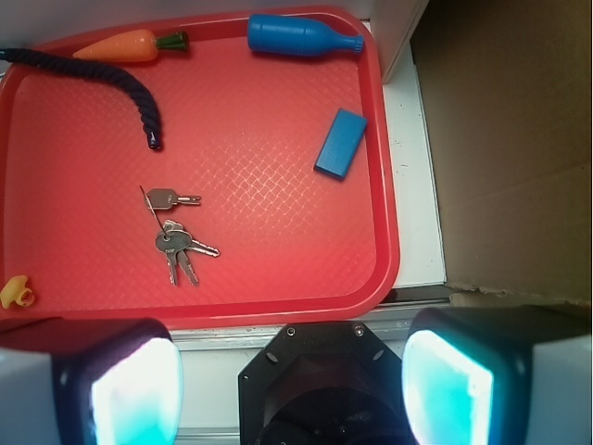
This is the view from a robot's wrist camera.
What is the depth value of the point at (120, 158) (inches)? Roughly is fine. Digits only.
13
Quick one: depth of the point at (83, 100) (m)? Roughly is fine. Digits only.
0.33
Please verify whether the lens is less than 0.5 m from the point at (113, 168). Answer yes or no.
Yes
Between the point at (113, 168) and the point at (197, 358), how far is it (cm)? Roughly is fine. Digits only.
22
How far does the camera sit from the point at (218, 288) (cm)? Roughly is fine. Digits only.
31
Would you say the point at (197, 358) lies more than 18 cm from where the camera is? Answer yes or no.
Yes
